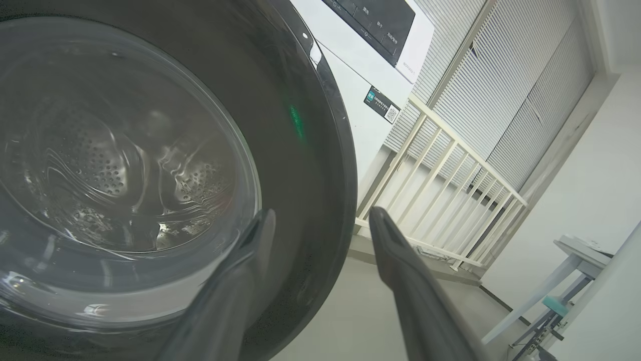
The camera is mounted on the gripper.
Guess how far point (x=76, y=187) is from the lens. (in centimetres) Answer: 27.9
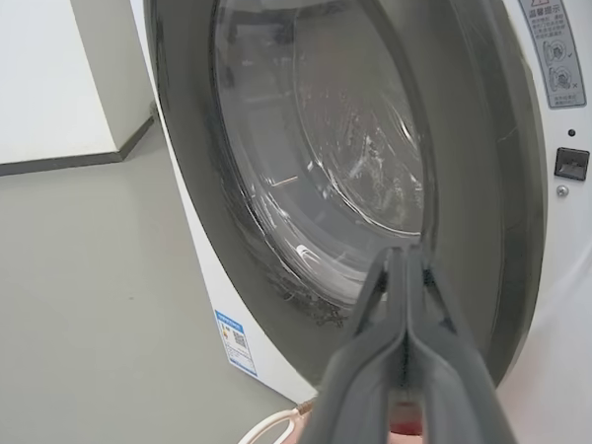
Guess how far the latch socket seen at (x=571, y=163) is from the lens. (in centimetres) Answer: 31.9
